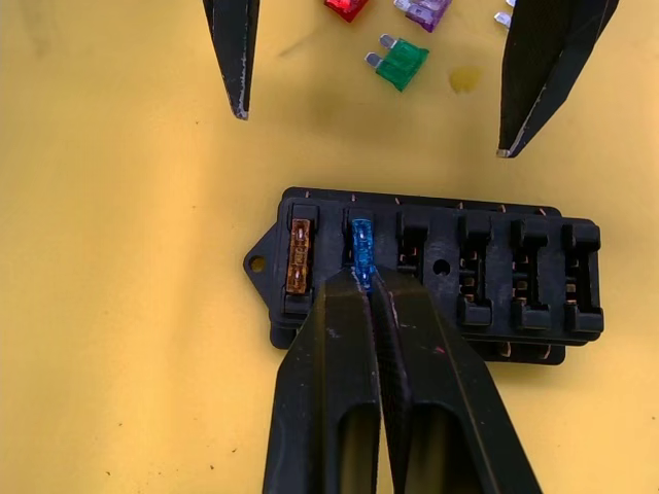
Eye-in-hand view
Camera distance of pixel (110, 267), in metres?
roughly 0.122m
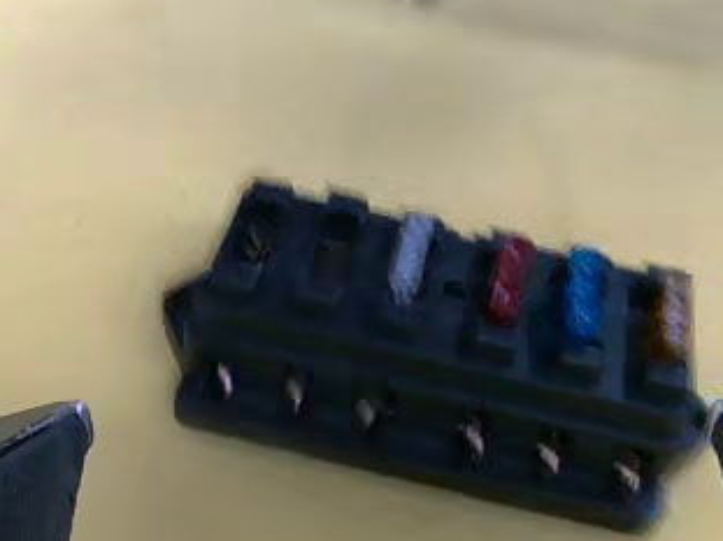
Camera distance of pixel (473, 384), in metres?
roughly 0.166m
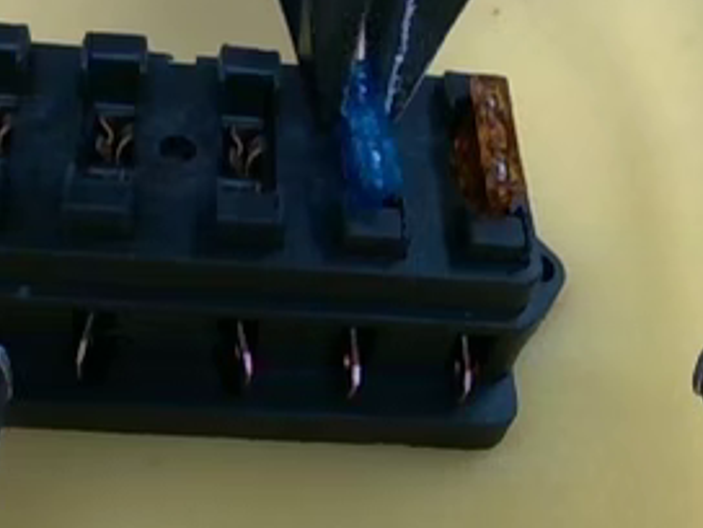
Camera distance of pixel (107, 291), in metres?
roughly 0.124m
